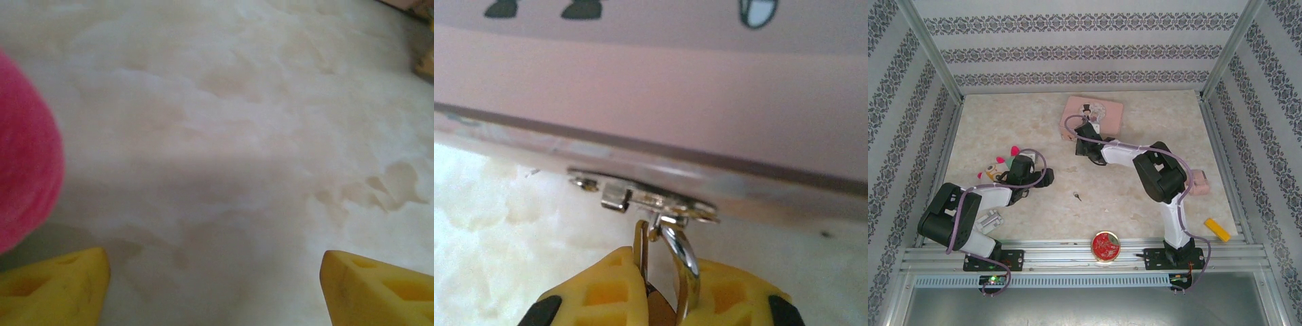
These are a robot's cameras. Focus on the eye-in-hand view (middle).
How far would I have to move to get from point (x=466, y=253) to the padlock near (x=683, y=262) in a straight line? Report lengths in inches. No need to be exact. That's roughly 5 inches.
how far between point (x=747, y=233) and point (x=509, y=242)
Report lengths in inches. No need to be exact. approx 4 inches
Please tell me the depth of point (x=809, y=241) as seen from the camera. Report lengths in inches. No need to be exact. Maybe 4 inches.
Given point (x=839, y=248) and the padlock near (x=683, y=262), return the one closer to the camera. Pretty sure it's the padlock near (x=683, y=262).
